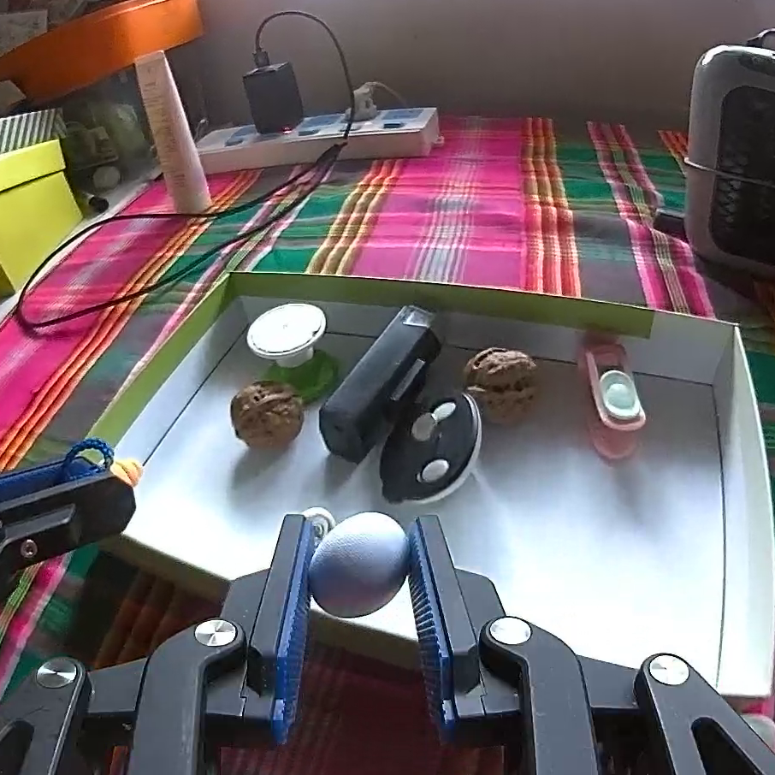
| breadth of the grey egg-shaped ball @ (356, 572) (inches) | 1 |
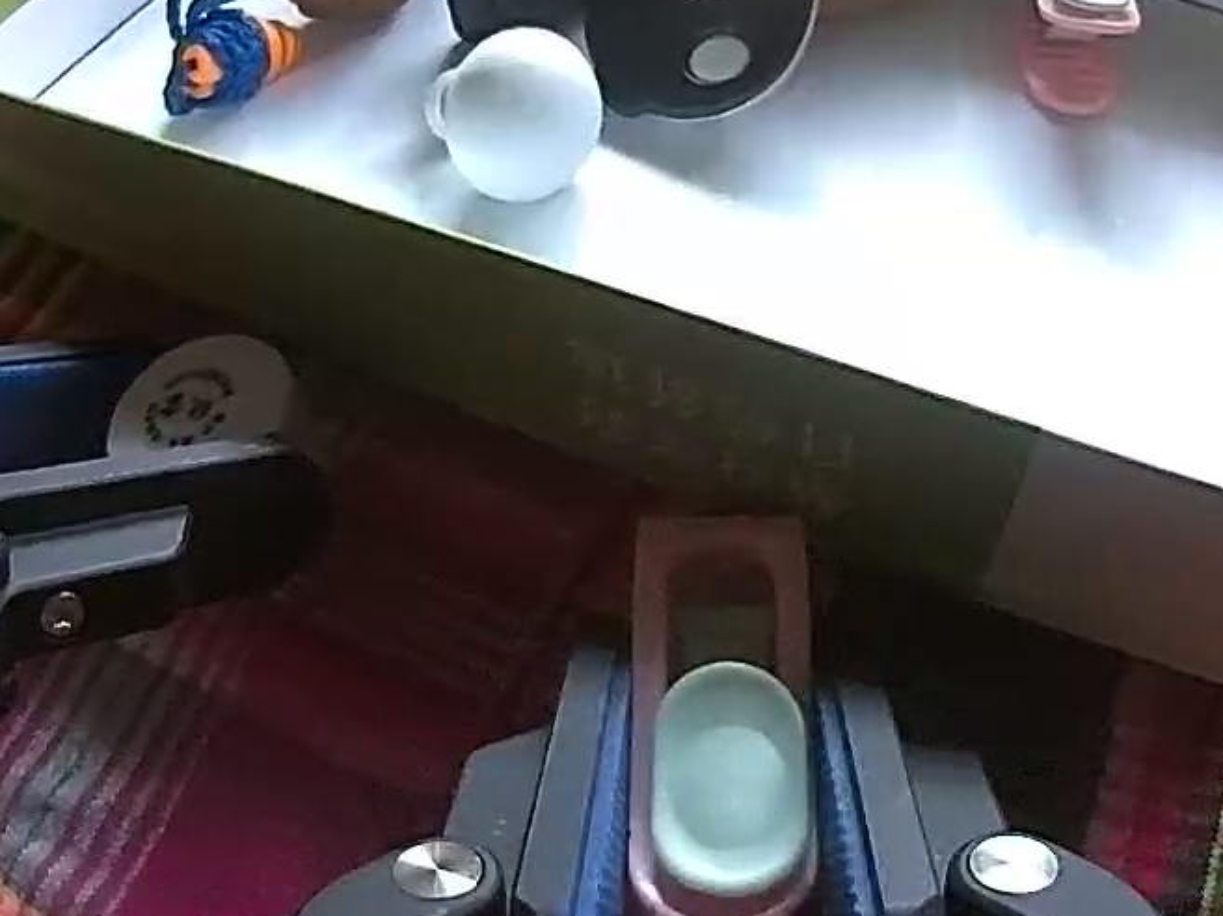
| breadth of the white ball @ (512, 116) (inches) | 1 |
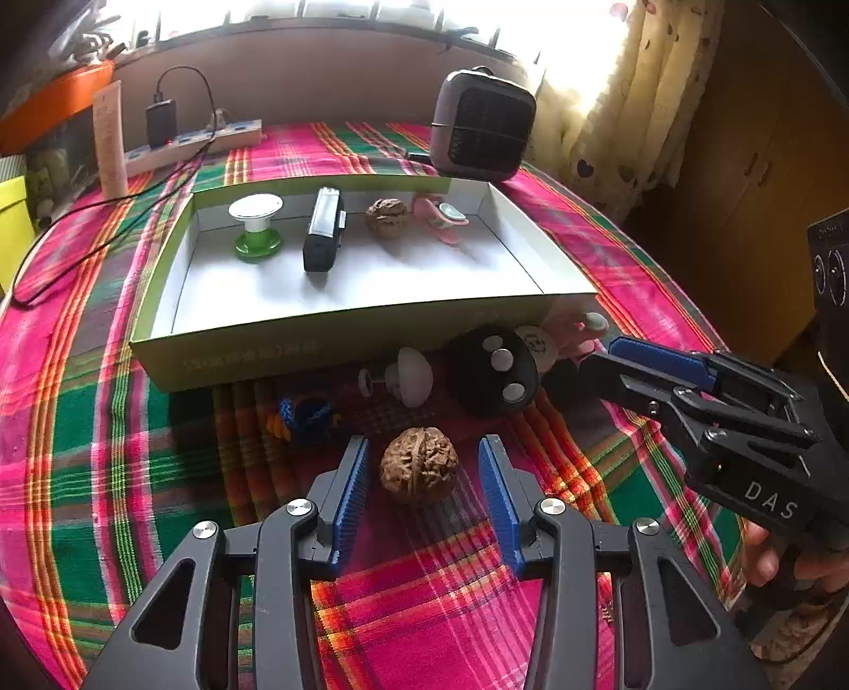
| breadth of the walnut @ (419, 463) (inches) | 1 |
